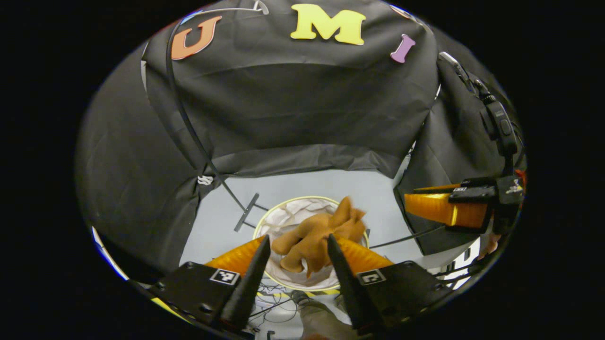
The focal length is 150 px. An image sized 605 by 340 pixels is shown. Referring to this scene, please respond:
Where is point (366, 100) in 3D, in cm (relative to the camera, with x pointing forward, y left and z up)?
(64.1, -32.8, 41.7)

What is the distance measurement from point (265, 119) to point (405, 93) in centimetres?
78.0

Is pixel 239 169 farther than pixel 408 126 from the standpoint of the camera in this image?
Yes

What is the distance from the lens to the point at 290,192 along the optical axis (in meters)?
1.016

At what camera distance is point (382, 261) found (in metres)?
0.083

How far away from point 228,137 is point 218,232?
69.8cm

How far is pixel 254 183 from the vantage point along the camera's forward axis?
105.5 cm

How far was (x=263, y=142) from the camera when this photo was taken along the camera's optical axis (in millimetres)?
836

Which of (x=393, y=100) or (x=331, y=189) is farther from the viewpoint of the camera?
(x=331, y=189)

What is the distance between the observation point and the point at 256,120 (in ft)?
2.302

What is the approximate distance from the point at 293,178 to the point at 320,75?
0.781 metres

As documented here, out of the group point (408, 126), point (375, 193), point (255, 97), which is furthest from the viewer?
point (375, 193)

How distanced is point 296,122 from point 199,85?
549 mm

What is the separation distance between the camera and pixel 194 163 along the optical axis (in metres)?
0.837

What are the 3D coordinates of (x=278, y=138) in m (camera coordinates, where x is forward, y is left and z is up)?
(0.818, 0.135, 0.220)

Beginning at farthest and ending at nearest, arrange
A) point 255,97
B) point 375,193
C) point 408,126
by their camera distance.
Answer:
1. point 375,193
2. point 408,126
3. point 255,97

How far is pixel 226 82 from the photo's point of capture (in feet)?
1.611

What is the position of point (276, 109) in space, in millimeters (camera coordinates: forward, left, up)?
(663, 125, 344)

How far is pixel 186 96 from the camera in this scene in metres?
0.479

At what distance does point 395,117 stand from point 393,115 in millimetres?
21

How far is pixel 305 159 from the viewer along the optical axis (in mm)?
994

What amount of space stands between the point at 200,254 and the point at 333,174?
118.5 centimetres

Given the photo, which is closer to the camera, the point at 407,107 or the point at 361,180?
the point at 407,107
